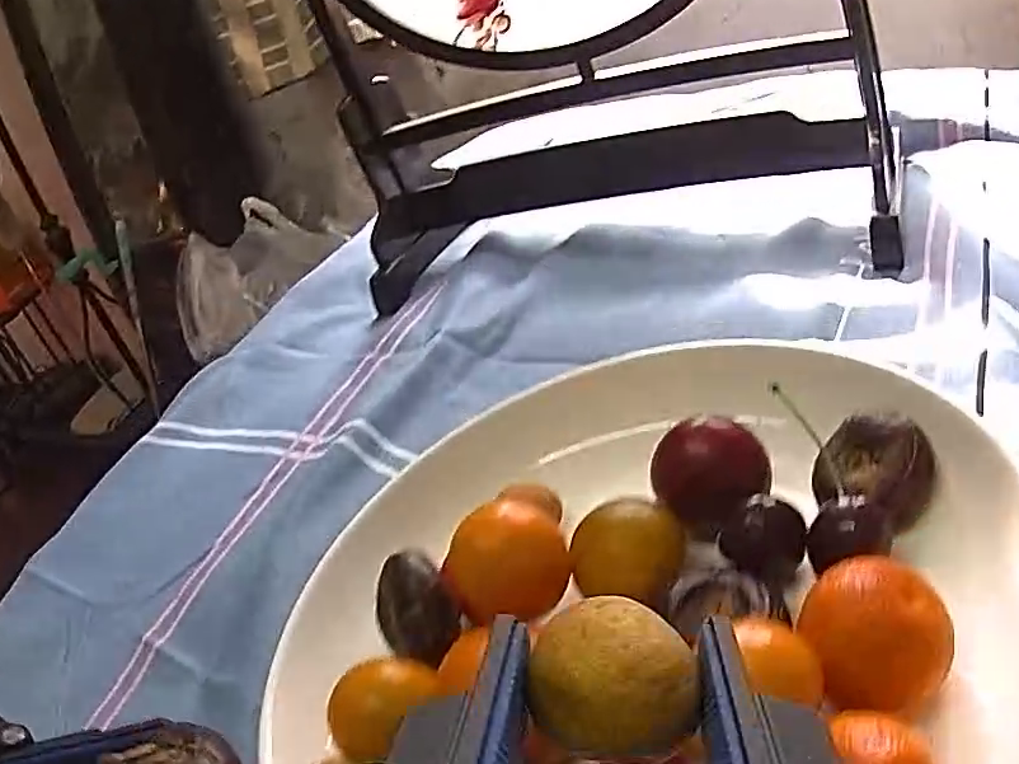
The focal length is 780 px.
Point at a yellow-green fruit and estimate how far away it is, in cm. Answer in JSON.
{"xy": [613, 674], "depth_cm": 11.1}
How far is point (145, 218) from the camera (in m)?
1.518
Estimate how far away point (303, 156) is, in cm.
143.3
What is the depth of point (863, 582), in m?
0.196
